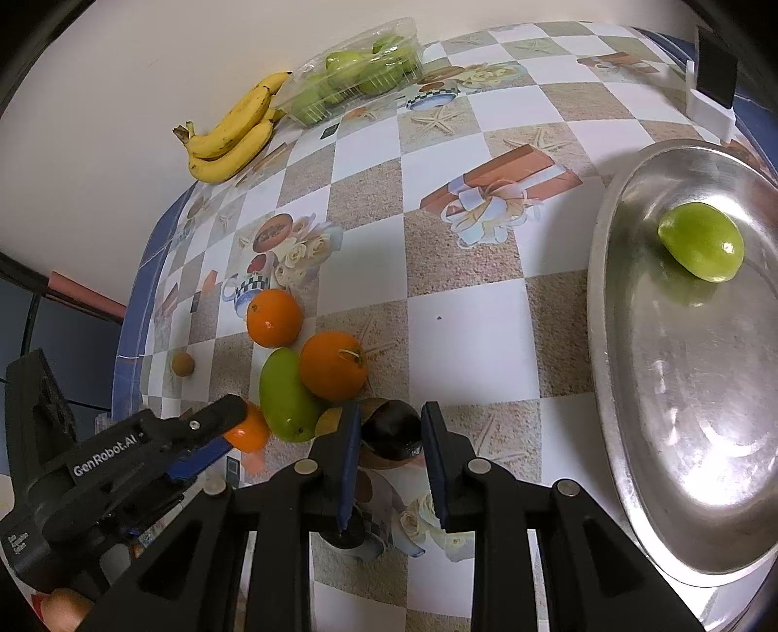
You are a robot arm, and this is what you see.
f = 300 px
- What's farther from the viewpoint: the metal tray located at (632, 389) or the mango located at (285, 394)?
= mango
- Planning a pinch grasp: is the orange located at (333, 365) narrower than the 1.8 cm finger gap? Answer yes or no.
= No.
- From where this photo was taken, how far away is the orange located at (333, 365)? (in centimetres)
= 14.5
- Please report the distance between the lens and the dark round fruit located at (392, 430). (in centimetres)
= 11.8
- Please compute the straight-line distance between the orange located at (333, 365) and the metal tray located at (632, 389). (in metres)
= 0.143
